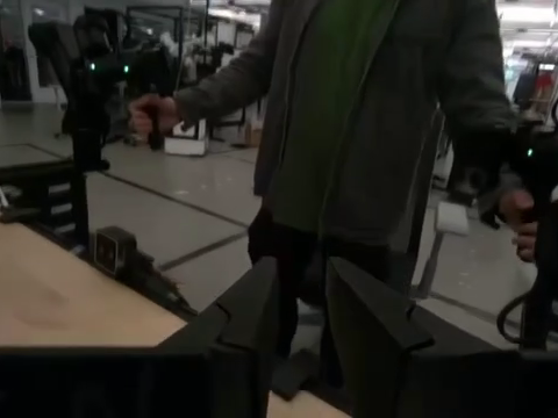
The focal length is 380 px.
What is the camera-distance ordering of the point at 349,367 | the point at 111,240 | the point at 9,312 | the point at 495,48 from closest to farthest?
the point at 349,367, the point at 9,312, the point at 111,240, the point at 495,48

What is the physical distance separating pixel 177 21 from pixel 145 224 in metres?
3.156

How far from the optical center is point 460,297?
2.151 metres

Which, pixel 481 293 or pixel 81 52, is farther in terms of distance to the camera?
pixel 481 293

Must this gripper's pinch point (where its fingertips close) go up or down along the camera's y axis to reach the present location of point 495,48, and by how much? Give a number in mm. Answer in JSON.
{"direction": "up", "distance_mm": 276}

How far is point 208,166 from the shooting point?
4.291 meters

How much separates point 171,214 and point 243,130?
2622 millimetres

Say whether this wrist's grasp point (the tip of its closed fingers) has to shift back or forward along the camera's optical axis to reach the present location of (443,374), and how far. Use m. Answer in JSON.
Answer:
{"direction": "back", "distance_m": 0.060}

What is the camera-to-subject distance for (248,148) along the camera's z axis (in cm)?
521.7

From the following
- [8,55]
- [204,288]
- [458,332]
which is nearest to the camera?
[458,332]

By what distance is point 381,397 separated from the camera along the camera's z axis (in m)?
0.071

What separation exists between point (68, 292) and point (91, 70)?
52.9 cm

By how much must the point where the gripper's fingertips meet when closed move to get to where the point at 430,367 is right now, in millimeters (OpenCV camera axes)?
(12, 2, -57)

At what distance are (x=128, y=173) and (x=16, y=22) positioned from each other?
126.85 inches

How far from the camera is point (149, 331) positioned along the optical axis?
374 millimetres

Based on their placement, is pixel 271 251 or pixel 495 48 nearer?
pixel 495 48

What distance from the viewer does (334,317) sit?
0.325ft

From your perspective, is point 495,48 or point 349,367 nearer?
point 349,367

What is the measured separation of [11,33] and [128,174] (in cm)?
320.4

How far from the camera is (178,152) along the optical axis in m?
4.610

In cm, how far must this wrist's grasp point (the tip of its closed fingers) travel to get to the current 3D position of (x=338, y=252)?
72.4

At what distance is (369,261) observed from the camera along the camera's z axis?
805 millimetres

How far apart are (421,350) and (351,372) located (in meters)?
0.034

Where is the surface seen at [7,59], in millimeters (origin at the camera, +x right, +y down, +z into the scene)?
(-3684, -2028, 5027)

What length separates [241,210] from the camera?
3115mm

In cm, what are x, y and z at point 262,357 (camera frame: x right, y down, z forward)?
(-0.3, 2.8, 7.0)

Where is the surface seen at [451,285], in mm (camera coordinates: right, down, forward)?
(1044, 461, 2278)
